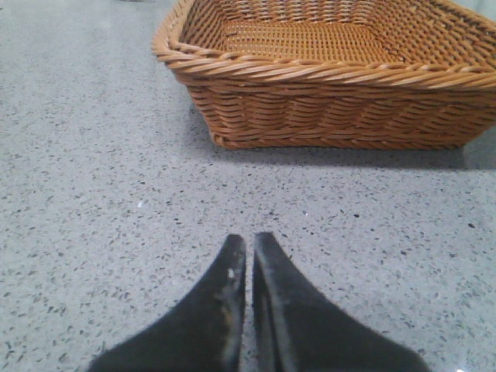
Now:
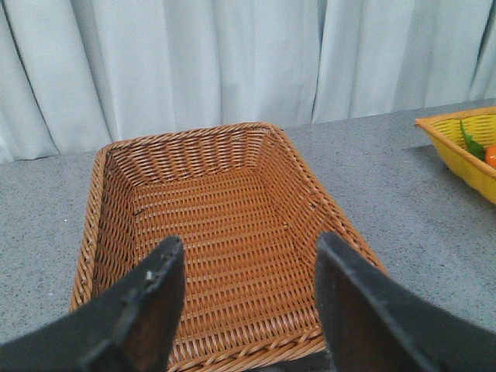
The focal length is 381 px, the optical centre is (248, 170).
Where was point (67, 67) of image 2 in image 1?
out of view
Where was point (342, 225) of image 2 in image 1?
[493, 28]
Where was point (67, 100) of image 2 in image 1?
out of view
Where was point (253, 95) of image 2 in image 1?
out of view
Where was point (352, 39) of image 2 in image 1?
out of view
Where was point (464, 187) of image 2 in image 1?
out of view
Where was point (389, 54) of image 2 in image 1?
out of view
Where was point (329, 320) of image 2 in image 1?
on the gripper
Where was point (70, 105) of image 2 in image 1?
out of view
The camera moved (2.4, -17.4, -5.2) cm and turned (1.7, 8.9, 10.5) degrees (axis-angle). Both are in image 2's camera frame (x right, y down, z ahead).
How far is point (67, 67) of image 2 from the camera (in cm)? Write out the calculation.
Same point in image 1: out of view, so can't triangulate
Depth by eye ≈ 51.3 cm
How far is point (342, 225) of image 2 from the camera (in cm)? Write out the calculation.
Same point in image 1: (493, 28)
Lens distortion: small
Corrected for the turn = (493, 28) rotated by (-1.7, -8.9, -10.5) degrees = (389, 17)
Shift in y = 17 − 225 = -208 px
Pixels from centre = 17 − 170 = -153 px
Depth = (focal length × move down − pixels from centre × move ahead) / shift = (381 × (-17.4) − (-153) × (-5.2)) / (-208) = (-6629.4 − 795.6) / (-208) = -7425 / (-208) = 35.7 cm
